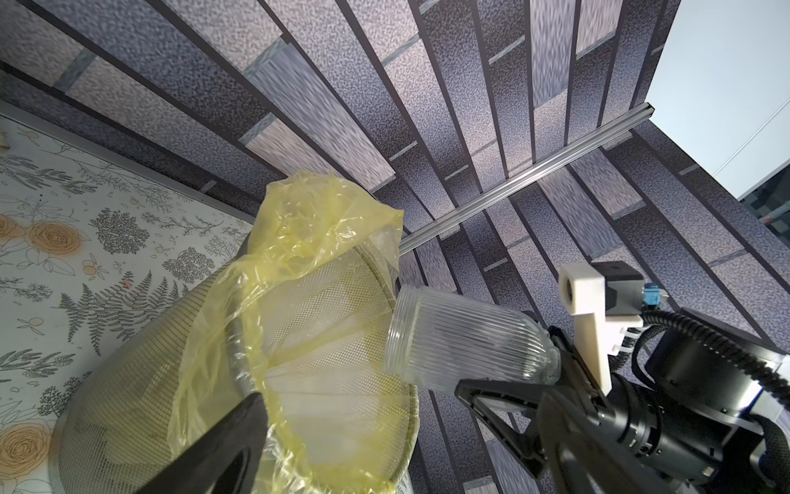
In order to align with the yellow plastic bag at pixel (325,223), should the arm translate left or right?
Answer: Left.
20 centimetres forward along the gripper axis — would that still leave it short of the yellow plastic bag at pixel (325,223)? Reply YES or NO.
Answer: NO.
